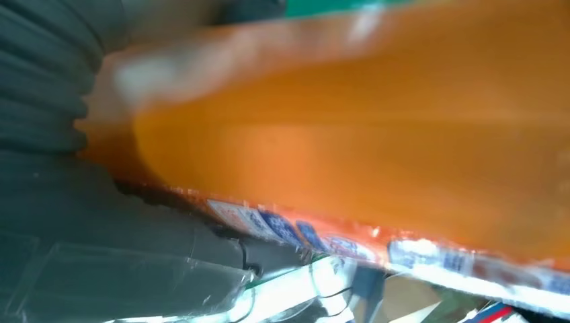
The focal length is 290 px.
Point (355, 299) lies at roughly 31.8in from the camera.
